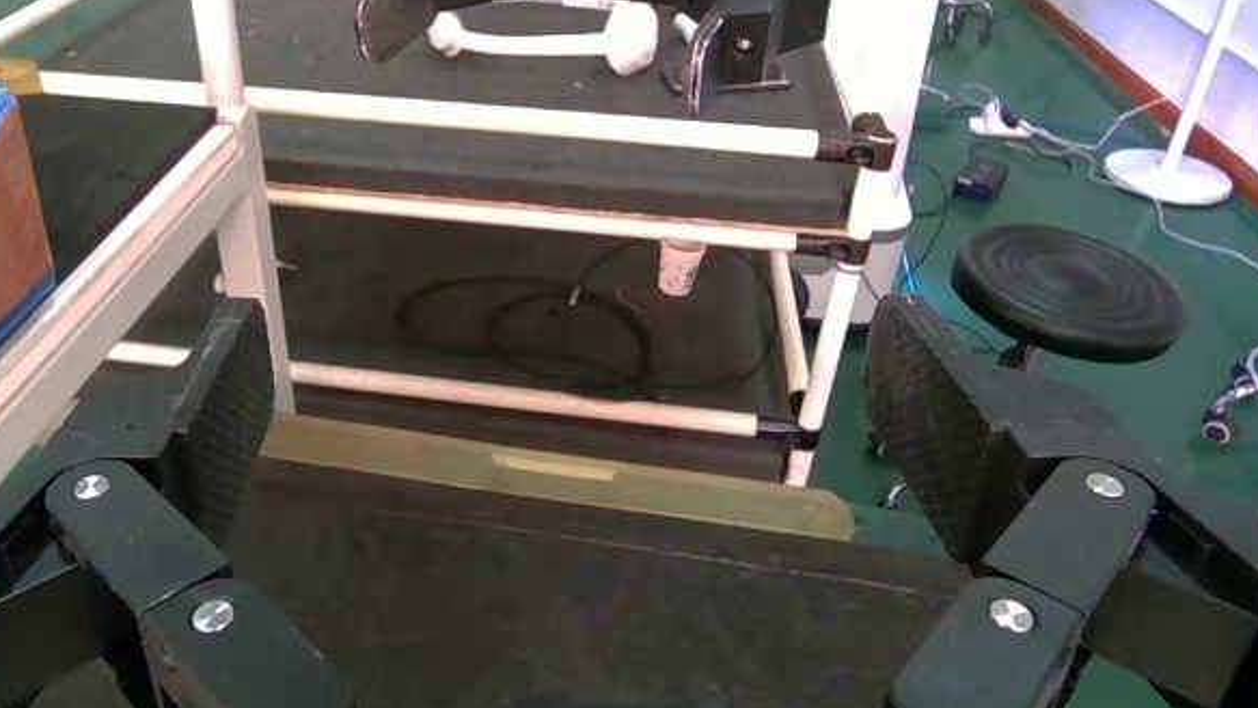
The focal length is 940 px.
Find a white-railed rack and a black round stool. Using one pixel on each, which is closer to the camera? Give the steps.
White-railed rack: pixel (544, 117), depth ≈ 102.7 cm
Black round stool: pixel (1071, 290), depth ≈ 136.3 cm
Depths: 102.7 < 136.3
Closer to the camera: white-railed rack
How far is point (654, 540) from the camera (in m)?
0.577
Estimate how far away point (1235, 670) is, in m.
0.094
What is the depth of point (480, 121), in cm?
102.7
